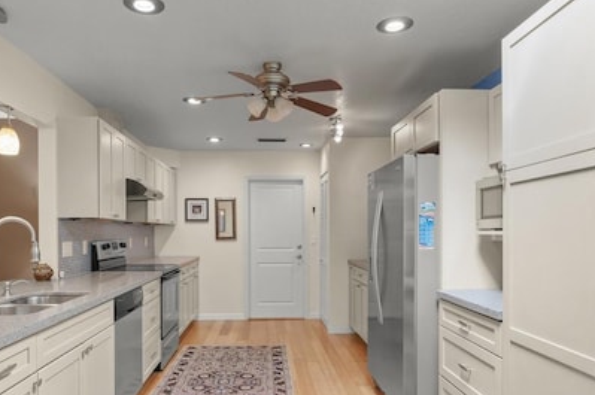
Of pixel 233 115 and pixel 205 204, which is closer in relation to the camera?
pixel 233 115

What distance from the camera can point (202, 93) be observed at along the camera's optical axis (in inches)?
137

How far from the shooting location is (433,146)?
2.90 meters

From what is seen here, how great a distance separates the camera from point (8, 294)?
231cm

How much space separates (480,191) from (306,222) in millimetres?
3669

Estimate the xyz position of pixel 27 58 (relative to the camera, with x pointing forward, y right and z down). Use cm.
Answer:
(271, -178, -90)

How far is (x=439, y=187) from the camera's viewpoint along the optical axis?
273 centimetres

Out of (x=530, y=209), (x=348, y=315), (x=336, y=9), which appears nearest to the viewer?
(x=530, y=209)

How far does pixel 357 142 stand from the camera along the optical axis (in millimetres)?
5342

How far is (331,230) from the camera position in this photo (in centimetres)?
522

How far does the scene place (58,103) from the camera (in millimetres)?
3153

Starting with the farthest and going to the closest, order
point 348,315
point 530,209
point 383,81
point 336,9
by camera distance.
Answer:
point 348,315, point 383,81, point 336,9, point 530,209

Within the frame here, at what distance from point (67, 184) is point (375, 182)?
2366 millimetres

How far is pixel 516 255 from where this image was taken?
1.81m

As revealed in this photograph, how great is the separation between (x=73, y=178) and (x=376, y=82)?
245cm

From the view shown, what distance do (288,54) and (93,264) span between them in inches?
102

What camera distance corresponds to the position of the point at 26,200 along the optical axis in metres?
4.09

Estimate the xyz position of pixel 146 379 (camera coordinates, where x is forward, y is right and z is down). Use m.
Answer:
(3.30, -1.26, 1.53)

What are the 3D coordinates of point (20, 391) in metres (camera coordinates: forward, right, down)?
(1.52, -1.09, 0.76)

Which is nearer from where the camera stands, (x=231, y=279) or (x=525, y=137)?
(x=525, y=137)

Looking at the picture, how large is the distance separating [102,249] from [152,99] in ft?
4.87

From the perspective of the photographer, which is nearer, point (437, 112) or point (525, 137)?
point (525, 137)

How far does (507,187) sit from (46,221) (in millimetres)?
3053
